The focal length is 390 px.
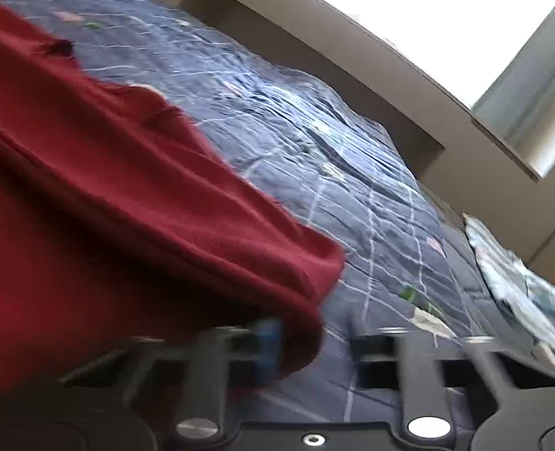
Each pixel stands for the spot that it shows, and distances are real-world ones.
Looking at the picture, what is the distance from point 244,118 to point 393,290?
0.26 m

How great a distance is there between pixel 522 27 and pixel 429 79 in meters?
0.96

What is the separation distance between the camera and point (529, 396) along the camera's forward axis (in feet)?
0.19

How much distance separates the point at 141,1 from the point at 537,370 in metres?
1.04

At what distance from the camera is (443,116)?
154.0cm

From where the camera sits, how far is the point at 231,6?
1738 millimetres

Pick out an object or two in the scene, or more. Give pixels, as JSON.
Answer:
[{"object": "quilt", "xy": [362, 182]}, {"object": "red garment", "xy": [44, 198]}, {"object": "pale patterned pillow", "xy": [521, 278]}]

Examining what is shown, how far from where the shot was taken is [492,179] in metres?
1.59

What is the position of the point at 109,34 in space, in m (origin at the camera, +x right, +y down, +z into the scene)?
(-0.232, -0.254, 0.457)

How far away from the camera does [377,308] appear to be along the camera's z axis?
25.7 centimetres

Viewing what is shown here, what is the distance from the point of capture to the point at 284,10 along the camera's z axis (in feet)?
4.94

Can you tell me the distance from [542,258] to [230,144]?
6.226 ft

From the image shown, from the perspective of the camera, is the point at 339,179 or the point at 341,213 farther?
the point at 339,179

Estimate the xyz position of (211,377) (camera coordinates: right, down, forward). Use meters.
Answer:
(-0.014, 0.030, 0.075)

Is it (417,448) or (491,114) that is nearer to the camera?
(417,448)

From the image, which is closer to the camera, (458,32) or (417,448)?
(417,448)

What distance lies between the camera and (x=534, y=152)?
1.76 meters

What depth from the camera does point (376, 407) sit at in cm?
17.1
